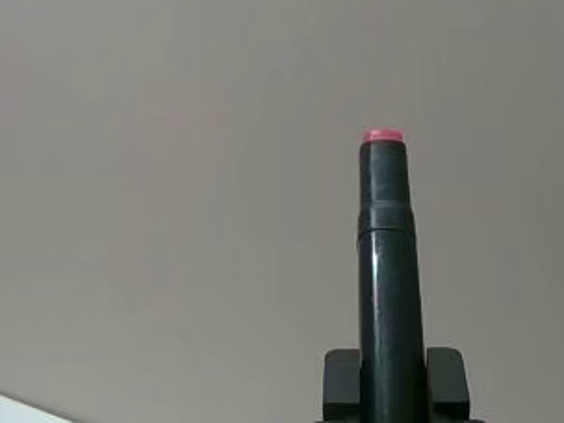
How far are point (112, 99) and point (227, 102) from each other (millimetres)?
98 mm
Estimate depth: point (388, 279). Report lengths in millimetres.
168 mm
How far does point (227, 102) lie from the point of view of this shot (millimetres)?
380 mm
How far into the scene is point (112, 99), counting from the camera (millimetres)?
445 mm
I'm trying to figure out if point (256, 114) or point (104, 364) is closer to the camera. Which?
point (256, 114)
